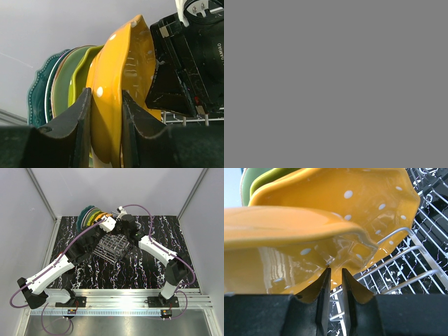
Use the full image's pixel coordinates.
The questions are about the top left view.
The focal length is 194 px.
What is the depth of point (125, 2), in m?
0.593
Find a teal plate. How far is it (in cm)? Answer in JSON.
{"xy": [37, 91], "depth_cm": 28.8}
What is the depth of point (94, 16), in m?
0.588
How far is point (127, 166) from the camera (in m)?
0.079
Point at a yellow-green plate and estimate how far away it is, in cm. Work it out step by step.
Position in the image: (81, 71)
Opposite edges: (67, 106), (94, 46)
Size in the image = sqrt((94 - 67)**2 + (106 - 46)**2) = 66 px
True size ~ 9.5 cm
Depth = focal length * true size / size in the image = 194 * 9.5 / 66 = 27.9 cm
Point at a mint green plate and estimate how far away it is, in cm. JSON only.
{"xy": [63, 77], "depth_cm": 26.3}
